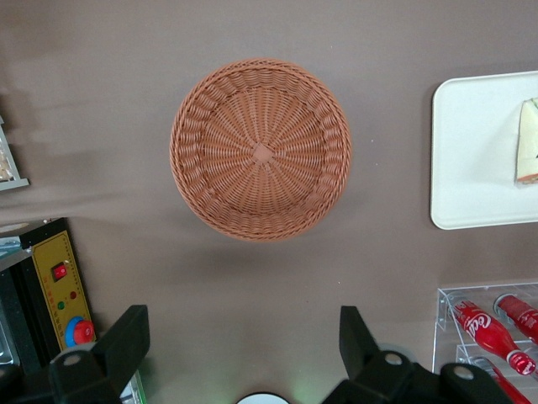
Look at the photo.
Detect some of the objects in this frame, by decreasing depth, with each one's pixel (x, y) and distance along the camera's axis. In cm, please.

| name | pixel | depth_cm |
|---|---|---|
| clear plastic bin | [451, 344] | 66.3 |
| red Coca-Cola bottle | [507, 306] | 62.0 |
| white rectangular plate | [476, 120] | 56.8 |
| round wicker basket | [260, 149] | 56.6 |
| red Coca-Cola bottle | [487, 332] | 52.5 |
| black and yellow machine | [44, 310] | 51.5 |

